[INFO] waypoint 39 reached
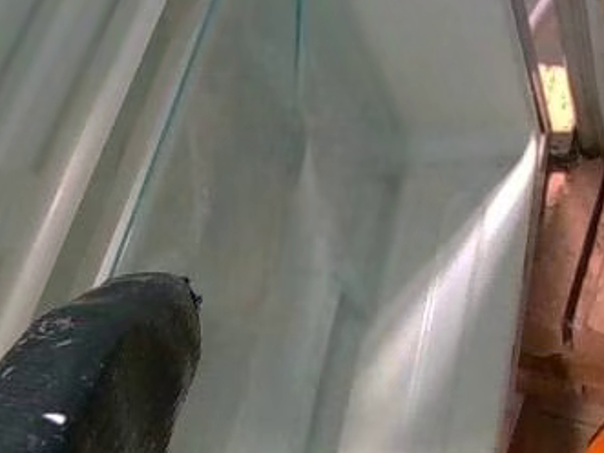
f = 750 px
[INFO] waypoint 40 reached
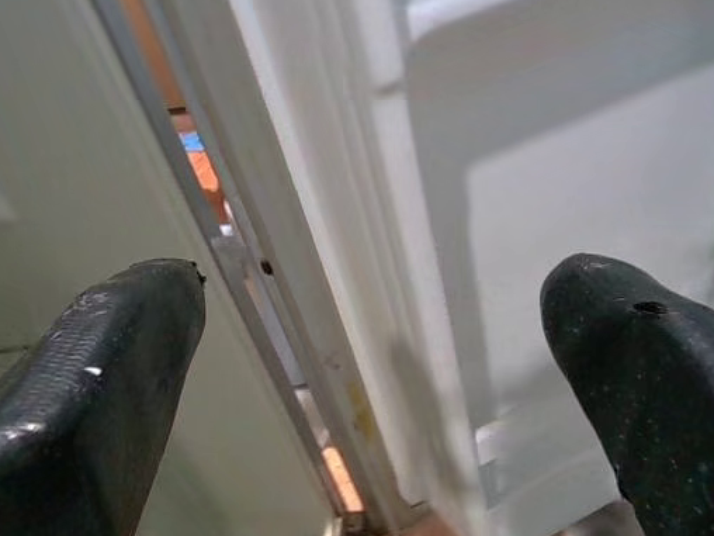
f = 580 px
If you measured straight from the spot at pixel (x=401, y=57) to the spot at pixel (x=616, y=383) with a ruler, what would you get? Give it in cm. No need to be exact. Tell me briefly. Around 13 centimeters, point to point.
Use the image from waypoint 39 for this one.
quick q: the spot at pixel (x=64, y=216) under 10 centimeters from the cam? No
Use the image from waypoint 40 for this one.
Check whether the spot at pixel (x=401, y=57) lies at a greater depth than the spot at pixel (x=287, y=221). No
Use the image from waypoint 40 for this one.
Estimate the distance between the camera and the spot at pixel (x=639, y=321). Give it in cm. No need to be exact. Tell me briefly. Close to 8 centimeters.
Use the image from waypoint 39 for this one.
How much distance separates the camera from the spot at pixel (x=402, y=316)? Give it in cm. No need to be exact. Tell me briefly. Depth: 43 centimeters.
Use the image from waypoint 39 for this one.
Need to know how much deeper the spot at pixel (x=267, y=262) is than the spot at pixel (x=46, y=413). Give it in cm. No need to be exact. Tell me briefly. Close to 31 centimeters.
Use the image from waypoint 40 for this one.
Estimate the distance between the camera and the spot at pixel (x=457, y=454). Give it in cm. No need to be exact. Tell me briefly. It's about 31 centimeters away.
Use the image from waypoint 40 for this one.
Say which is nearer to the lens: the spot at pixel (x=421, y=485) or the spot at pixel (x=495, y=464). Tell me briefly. The spot at pixel (x=495, y=464) is closest.
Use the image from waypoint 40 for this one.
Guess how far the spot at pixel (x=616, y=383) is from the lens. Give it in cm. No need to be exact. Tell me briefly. 8 centimeters, roughly.
